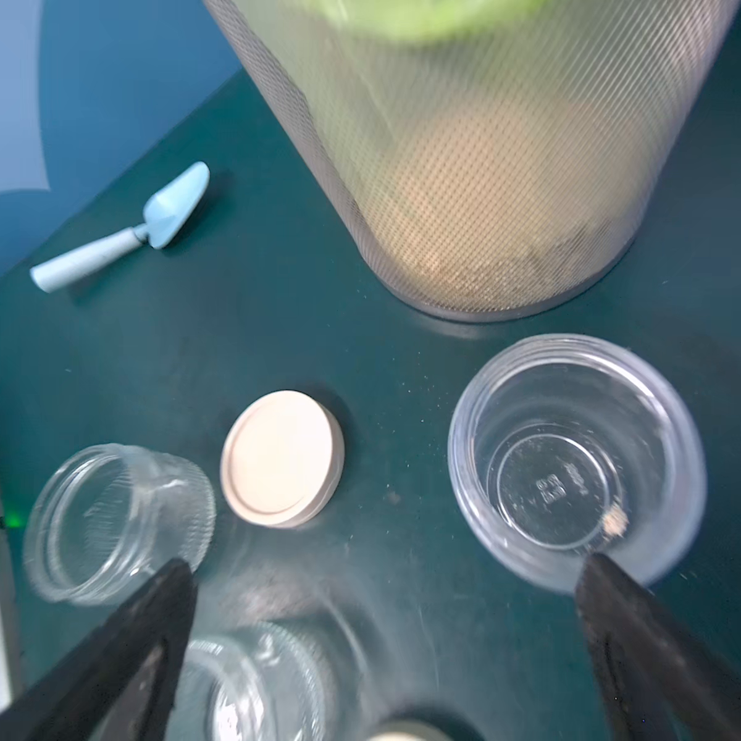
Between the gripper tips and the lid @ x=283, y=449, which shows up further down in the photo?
the gripper tips
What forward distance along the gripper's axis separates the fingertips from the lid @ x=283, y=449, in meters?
0.155 m
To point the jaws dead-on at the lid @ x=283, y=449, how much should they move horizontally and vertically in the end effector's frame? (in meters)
0.063 m to the left; 0.089 m down
